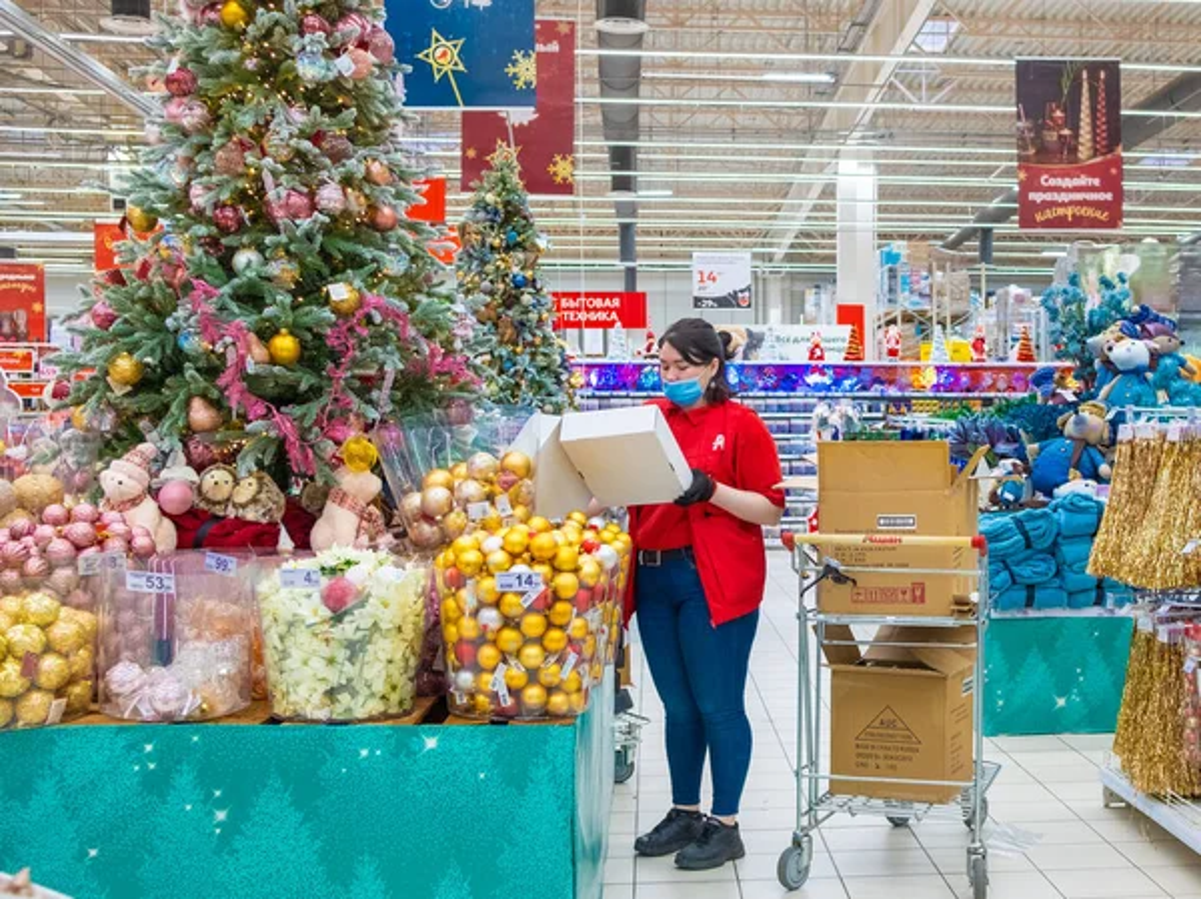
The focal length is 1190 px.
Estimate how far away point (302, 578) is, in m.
2.346
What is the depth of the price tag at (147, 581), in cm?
245.3
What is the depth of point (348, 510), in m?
2.926
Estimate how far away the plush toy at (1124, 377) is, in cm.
555.1
